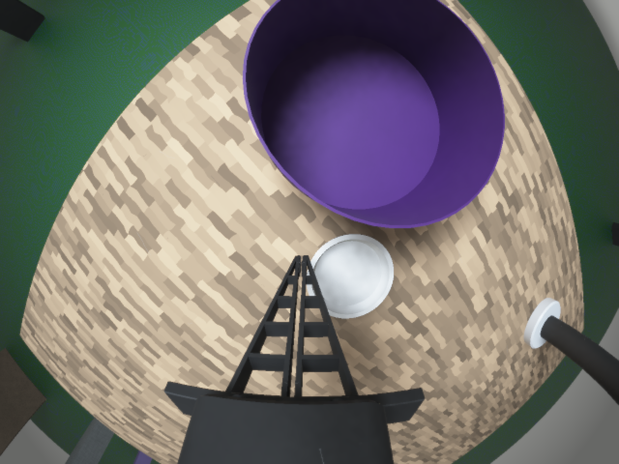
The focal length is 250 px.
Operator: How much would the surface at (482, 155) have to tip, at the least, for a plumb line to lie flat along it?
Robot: 0 deg.
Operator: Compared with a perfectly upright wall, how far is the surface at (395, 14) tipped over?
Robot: 0 deg.
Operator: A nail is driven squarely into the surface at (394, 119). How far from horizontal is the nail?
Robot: 90 deg.
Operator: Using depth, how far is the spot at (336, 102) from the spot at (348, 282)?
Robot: 165 millimetres.
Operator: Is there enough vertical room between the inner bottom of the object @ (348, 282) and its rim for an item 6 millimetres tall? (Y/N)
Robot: Y.
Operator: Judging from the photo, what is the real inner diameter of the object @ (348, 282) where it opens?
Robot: 73 millimetres.
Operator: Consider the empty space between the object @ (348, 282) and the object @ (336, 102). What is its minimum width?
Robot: 19 millimetres.
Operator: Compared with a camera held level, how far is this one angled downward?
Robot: 78 deg.
